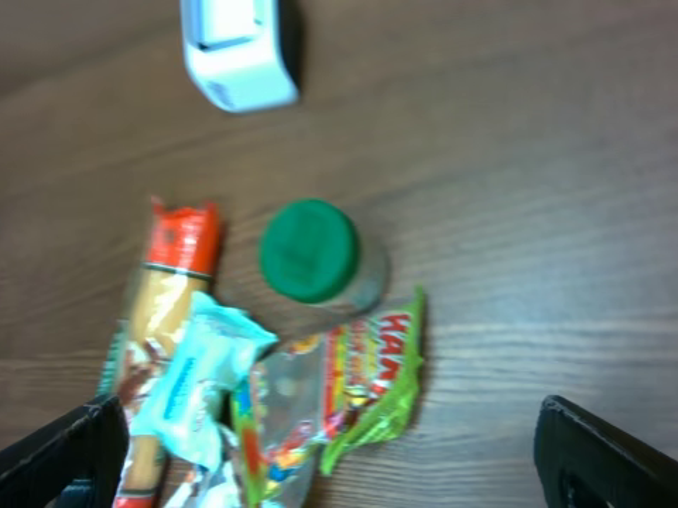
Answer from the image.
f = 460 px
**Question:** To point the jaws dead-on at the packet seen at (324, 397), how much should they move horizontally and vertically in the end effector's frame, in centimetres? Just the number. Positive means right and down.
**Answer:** -0.3, 12.7

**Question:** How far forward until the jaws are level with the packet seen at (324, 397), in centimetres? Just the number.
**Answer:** 14.8

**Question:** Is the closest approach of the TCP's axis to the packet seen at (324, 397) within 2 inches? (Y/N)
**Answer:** N.

